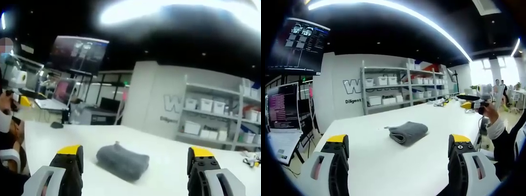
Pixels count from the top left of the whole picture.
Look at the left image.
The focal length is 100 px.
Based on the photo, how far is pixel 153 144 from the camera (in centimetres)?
77.7

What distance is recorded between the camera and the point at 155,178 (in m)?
0.30

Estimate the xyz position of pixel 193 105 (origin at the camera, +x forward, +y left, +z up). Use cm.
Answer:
(197.1, -140.1, -15.8)

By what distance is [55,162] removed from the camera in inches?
2.30

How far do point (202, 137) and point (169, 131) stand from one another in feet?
3.08

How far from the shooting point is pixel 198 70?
2435mm

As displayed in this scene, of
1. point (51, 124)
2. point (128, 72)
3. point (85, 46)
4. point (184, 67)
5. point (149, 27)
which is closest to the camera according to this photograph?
point (51, 124)

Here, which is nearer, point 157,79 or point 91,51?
point 91,51

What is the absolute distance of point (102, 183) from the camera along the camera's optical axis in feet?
0.74

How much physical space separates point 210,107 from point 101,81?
4437mm

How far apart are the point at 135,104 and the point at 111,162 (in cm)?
263.8

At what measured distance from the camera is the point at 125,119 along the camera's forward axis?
2.99m

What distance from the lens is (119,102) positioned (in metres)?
3.24

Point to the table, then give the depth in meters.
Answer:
(164, 184), 0.261 meters

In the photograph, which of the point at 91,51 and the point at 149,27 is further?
the point at 149,27

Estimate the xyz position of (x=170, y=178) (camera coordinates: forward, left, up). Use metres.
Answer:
(0.303, -0.169, -0.334)

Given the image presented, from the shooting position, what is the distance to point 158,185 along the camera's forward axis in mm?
255

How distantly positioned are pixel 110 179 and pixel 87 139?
1.185ft
